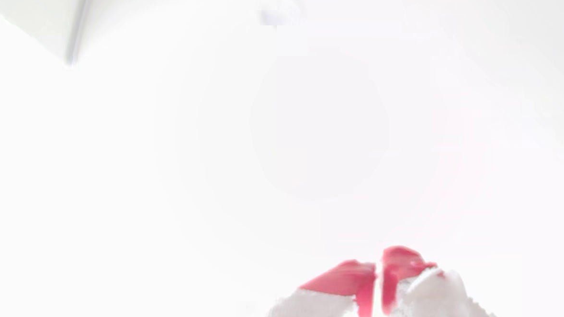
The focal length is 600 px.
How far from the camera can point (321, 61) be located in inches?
10.03

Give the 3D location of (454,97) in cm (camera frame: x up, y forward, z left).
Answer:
(2.6, 25.0, -7.5)

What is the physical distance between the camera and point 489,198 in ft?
0.811

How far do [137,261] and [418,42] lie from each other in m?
0.159

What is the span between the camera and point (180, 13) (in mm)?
261

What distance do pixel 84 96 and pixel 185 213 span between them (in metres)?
0.073

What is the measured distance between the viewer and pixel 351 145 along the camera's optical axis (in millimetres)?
252

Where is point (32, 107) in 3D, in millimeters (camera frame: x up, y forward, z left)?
(23, 250, 117)

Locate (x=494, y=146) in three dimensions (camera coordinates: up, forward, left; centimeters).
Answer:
(0.5, 24.7, -9.3)

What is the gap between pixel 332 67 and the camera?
254mm

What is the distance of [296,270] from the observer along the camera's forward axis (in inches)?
9.54

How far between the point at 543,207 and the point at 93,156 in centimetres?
20.6

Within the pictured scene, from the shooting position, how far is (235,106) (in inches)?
10.12

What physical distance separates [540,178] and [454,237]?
49 millimetres

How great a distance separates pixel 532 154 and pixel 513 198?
0.022 m

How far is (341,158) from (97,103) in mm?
115

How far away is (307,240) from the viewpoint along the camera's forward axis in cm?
25.2

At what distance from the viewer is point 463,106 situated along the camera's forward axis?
9.81 inches
